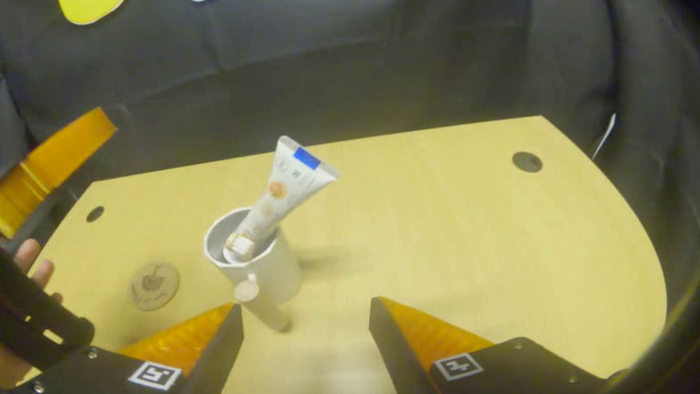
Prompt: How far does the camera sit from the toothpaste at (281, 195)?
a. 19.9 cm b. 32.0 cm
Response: a

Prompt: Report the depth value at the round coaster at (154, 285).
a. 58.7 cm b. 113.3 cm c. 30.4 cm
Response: c

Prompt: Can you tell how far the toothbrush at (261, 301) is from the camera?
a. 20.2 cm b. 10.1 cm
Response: a

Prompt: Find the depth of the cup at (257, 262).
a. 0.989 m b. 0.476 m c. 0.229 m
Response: c

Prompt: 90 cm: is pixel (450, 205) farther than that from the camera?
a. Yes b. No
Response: b

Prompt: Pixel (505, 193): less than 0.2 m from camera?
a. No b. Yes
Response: a

